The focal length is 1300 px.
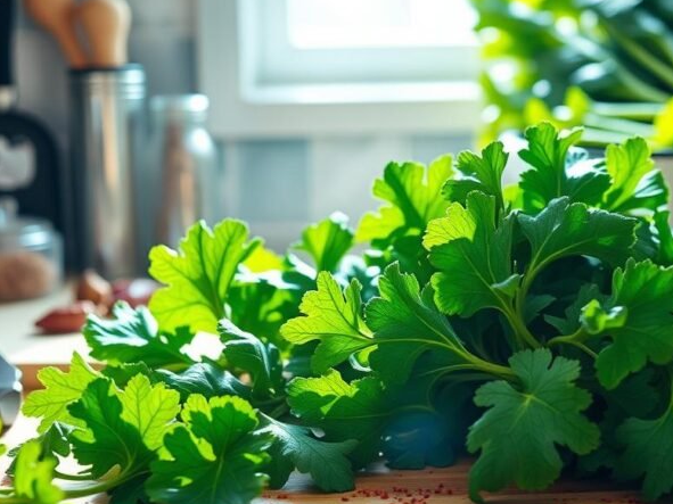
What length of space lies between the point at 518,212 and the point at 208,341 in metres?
0.51

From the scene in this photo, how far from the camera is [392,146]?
1696 mm

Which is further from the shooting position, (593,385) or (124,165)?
(124,165)

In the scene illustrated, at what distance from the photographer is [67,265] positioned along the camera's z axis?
5.68 feet

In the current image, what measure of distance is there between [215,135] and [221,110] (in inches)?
1.3

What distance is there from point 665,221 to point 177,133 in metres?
0.84

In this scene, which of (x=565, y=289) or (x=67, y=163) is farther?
(x=67, y=163)

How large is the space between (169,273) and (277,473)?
0.59 ft

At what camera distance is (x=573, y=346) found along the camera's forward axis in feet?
2.68

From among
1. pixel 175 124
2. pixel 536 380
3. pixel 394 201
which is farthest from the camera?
pixel 175 124

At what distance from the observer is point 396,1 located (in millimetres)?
1829

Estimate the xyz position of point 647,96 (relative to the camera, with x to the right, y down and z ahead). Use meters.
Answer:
(0.35, -0.18, 1.45)

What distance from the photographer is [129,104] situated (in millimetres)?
1618

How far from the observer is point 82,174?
163 cm

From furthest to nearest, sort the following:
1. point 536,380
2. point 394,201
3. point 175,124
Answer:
point 175,124
point 394,201
point 536,380

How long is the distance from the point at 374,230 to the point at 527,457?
0.24 meters

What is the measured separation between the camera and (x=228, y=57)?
1685mm

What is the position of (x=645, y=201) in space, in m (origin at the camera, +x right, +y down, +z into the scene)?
(0.20, -0.03, 0.85)

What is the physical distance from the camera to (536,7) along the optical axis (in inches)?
61.9

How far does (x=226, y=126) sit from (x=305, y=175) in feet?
0.40

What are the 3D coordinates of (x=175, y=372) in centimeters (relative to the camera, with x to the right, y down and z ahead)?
(-11, 9, 94)

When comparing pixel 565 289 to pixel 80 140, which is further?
pixel 80 140

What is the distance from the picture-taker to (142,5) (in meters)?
1.71
